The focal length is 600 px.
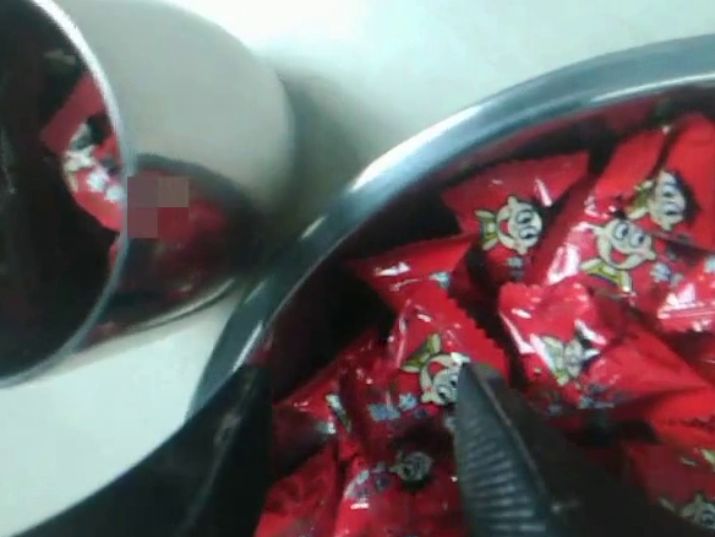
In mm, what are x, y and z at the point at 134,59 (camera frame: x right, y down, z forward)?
(-34, -32, 92)

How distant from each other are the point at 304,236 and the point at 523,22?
7.2 centimetres

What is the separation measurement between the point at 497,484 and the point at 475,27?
0.10 m

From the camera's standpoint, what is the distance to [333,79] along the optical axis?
0.506 feet

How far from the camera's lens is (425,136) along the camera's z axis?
0.375ft

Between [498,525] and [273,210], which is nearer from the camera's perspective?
[498,525]

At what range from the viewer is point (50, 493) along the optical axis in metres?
0.21

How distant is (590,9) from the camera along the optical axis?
134mm

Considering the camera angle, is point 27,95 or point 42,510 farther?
point 42,510

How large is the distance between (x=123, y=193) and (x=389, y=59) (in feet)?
0.28

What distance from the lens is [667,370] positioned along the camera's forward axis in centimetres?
11.2

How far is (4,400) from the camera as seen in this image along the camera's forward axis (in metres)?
0.21

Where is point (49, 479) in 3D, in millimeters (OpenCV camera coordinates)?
(-102, 70, 206)

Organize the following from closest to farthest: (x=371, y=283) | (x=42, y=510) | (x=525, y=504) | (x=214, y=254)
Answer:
(x=525, y=504) → (x=214, y=254) → (x=371, y=283) → (x=42, y=510)

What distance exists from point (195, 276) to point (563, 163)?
75 millimetres

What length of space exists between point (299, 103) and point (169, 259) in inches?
2.84

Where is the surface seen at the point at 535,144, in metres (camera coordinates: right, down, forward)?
(0.034, -0.024, 0.115)

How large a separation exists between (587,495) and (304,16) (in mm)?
129

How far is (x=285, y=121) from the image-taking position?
0.445 feet

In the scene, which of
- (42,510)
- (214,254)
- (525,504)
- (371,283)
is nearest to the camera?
(525,504)

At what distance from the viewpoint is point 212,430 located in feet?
0.30

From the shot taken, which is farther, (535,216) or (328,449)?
(328,449)

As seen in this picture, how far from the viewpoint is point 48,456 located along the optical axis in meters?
0.20
